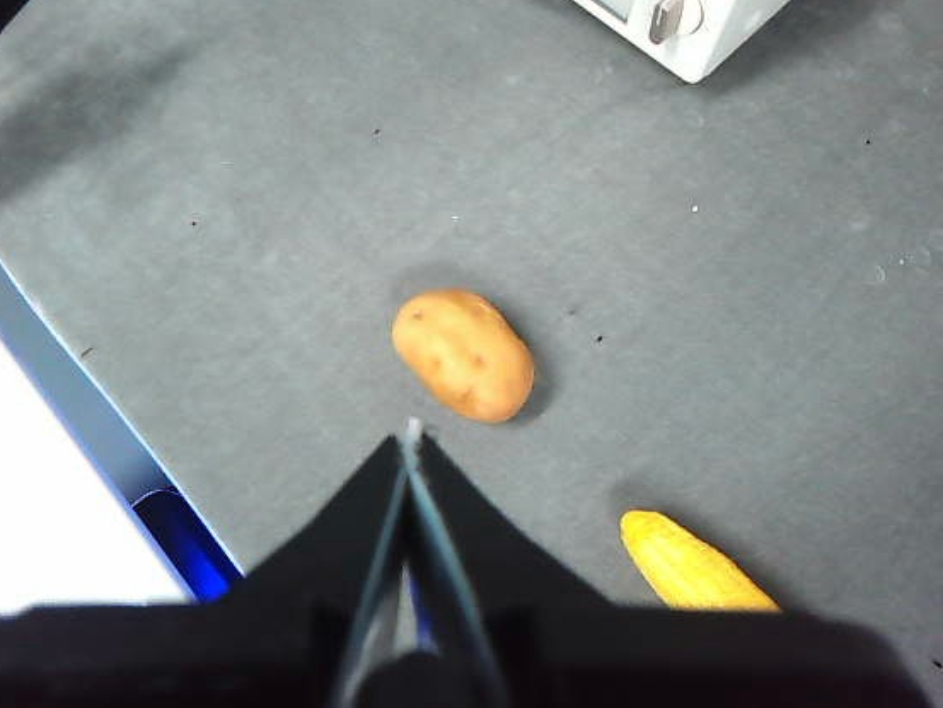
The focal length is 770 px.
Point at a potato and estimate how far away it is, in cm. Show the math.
Location: (452, 336)
Edges: (417, 297), (517, 411)
Size in pixels = sqrt((517 - 417)^2 + (411 - 297)^2) = 152 px
True size: about 8.8 cm
Distance from the camera = focal length * true size / size in pixels = 770 * 8.8 / 152 = 44.6 cm
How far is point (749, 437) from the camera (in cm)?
46.0
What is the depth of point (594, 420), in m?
0.468
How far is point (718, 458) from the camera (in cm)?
45.6
